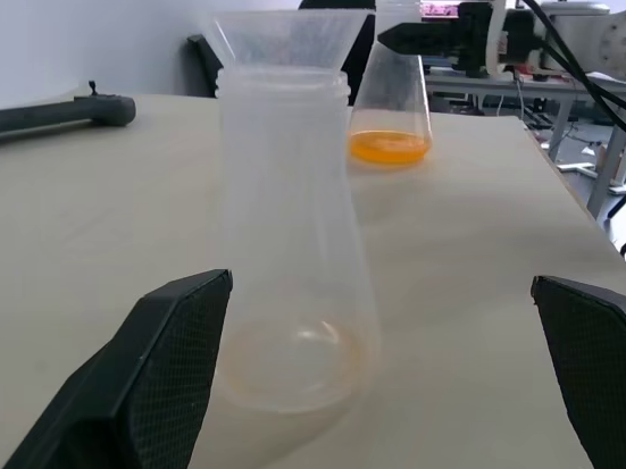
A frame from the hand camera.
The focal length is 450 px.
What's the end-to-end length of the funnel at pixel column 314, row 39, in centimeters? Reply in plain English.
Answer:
The real-world length of the funnel at pixel column 314, row 39 comes to approximately 4.4 centimetres.
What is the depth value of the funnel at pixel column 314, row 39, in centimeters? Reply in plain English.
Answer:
The funnel at pixel column 314, row 39 sits 13.2 centimetres from the camera.
